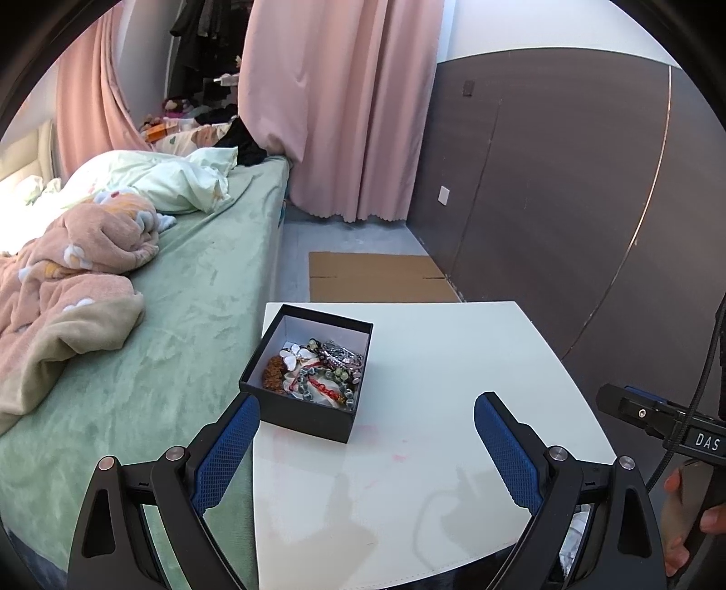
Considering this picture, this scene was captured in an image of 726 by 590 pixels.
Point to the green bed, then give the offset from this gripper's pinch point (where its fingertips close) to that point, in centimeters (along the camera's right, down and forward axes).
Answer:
(181, 318), offset (-26.0, -3.1, 20.5)

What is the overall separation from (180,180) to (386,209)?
1333mm

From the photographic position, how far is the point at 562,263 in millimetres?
675

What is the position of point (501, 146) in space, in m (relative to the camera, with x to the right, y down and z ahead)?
(0.534, -0.662, 0.853)

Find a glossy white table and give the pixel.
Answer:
(453, 363)

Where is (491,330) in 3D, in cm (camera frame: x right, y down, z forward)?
(19.9, 2.3, 40.8)

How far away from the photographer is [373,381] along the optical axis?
0.312 meters

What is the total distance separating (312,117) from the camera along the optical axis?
1.233 m

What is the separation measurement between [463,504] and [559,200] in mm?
852

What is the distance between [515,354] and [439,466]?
221 millimetres

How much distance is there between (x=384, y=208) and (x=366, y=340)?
153.3 cm

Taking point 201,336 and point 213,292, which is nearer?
point 201,336

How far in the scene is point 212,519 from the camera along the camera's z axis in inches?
6.41

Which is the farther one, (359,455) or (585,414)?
(585,414)

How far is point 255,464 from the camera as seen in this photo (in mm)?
214

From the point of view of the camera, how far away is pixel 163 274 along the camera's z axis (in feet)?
1.326

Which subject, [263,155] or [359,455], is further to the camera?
[263,155]

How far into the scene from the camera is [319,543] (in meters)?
0.168

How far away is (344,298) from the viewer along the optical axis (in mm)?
1147
